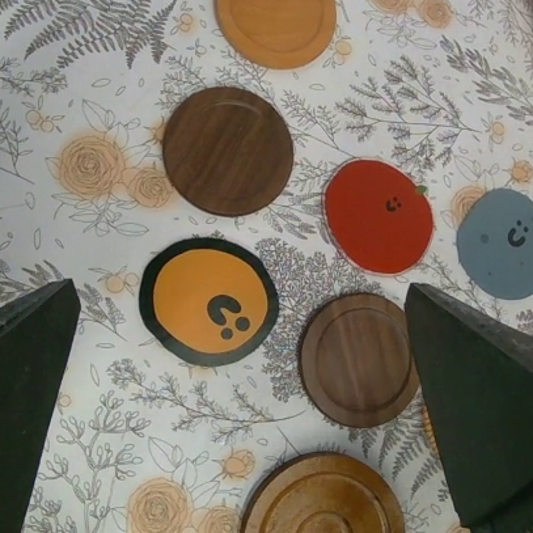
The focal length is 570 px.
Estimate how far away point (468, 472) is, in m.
0.11
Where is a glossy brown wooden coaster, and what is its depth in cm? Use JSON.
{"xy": [324, 493], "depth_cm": 36.0}
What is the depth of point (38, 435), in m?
0.12
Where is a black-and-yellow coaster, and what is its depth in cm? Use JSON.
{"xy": [208, 290], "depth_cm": 36.8}
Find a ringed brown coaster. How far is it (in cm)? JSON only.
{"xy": [354, 355], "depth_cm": 38.0}
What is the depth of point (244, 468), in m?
0.36
